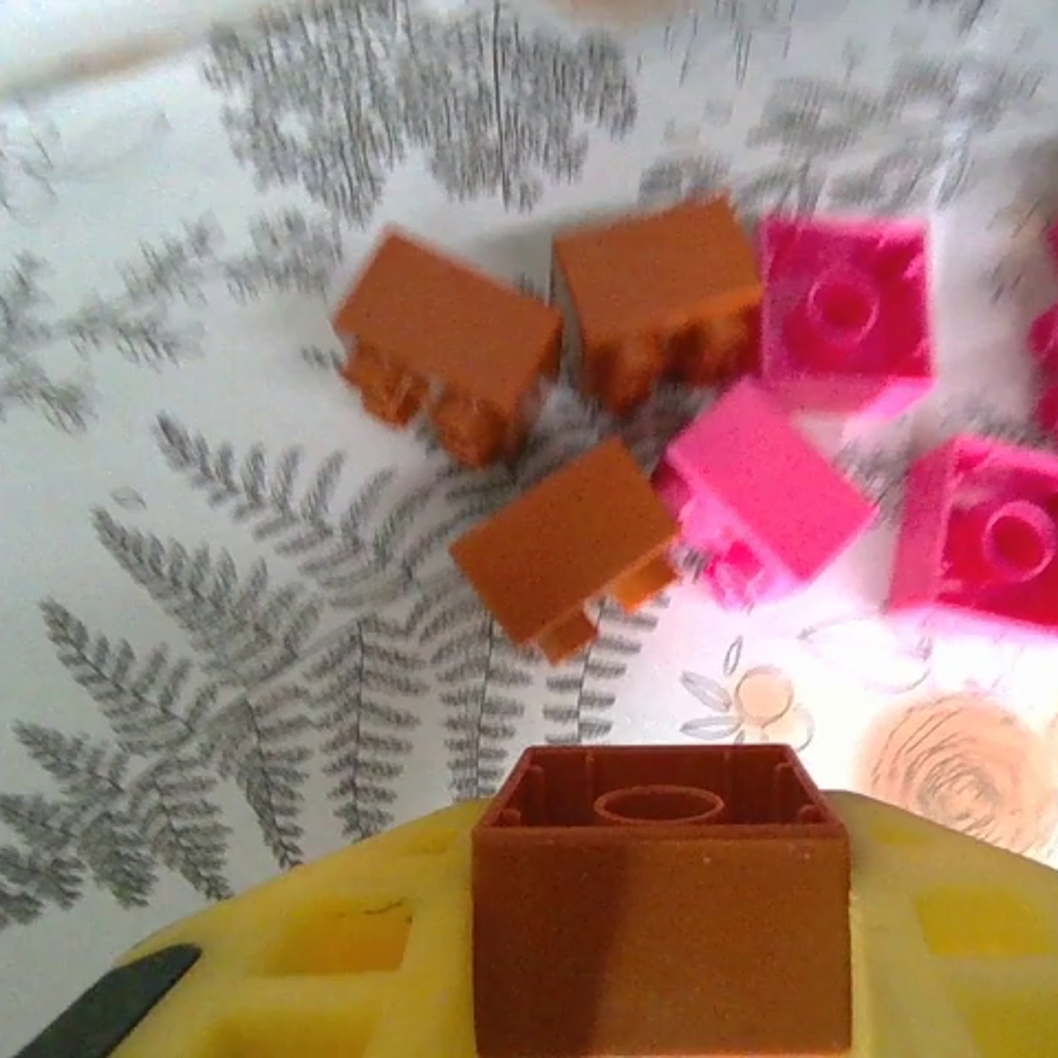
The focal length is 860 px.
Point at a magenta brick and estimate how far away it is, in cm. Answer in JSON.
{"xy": [1006, 523], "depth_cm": 15.2}
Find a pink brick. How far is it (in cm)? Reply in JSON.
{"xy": [752, 494], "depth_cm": 13.6}
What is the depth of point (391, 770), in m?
0.152
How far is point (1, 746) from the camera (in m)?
0.146
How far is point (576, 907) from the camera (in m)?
0.065
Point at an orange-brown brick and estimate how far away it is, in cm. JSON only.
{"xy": [664, 285], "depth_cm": 14.0}
